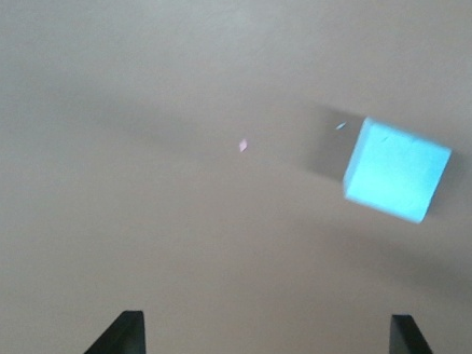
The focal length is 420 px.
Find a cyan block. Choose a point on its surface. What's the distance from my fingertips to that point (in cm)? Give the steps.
Where the fingertips would meet: pixel (268, 335), depth ≈ 16.4 cm
Cyan block: pixel (394, 169), depth ≈ 31.1 cm
Ahead = object depth − fingertip depth = 31.1 − 16.4 = 14.7 cm
Right of the fingertips ≈ 8.5 cm
Down from the fingertips ≈ -6.8 cm
Distance = √(ahead² + right² + down²) = √(14.7² + 8.5² + (-6.8)²) = 18.3 cm
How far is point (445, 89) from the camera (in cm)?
35.0
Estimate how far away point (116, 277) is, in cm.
42.7
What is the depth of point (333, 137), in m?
0.369
